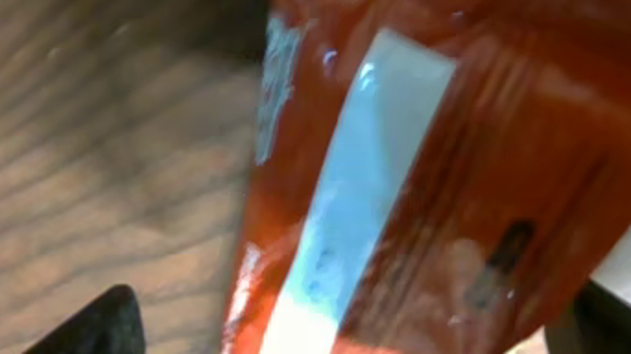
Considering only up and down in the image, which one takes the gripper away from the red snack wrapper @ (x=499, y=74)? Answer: down
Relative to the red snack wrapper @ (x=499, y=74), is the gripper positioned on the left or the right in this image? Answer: left
